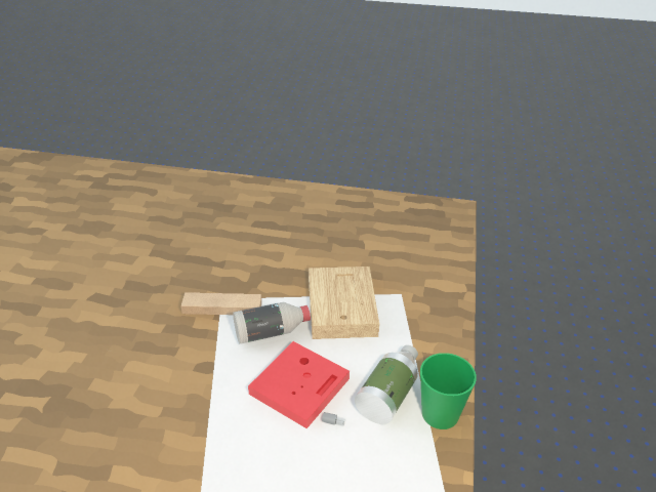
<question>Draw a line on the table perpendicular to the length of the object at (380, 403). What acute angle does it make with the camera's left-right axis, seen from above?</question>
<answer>30°</answer>
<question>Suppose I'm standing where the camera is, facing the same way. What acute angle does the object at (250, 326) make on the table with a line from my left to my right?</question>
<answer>18°</answer>
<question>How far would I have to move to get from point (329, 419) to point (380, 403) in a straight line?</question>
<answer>9.2 cm</answer>
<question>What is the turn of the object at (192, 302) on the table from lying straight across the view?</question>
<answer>1°</answer>
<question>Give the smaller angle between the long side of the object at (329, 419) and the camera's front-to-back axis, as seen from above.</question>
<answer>75°</answer>
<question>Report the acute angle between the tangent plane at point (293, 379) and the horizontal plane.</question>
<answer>0°</answer>
